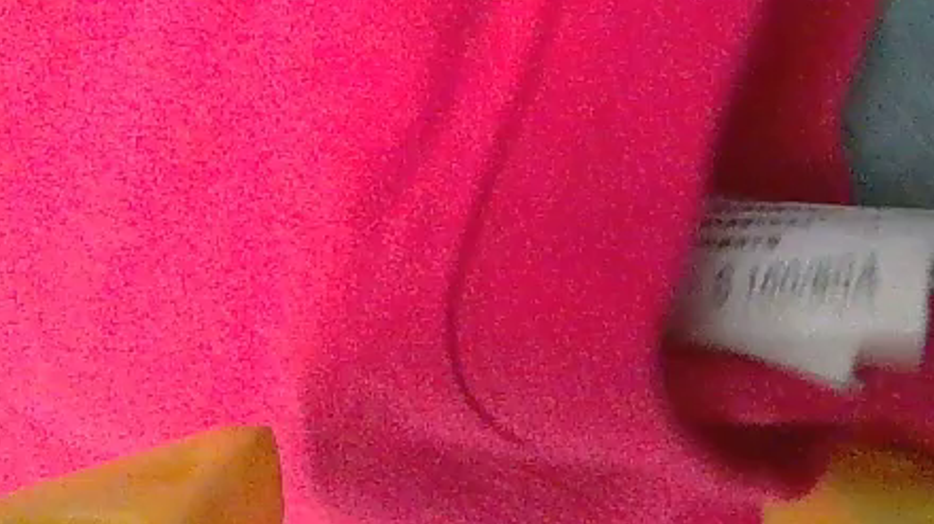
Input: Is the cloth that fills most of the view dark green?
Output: No, the cloth is bright pink.
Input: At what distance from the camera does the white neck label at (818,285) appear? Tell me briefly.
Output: The depth of the white neck label at (818,285) is 7cm.
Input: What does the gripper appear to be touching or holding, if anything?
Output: It's not clear that it is holding anything, though the yellow-orange shapes at the bottom edge are right up against the pink fabric.
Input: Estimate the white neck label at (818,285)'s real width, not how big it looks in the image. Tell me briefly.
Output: The white neck label at (818,285) has a width of 2cm.
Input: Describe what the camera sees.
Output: A bright pink piece of fabric fills most of the view, with a few soft folds running down it. A pale tag with blurry dark print sticks out on the right, near a grey-teal patch in the upper corner. Yellow-orange shapes show at the bottom left and bottom right.
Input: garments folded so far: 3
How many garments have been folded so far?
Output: 3 garments
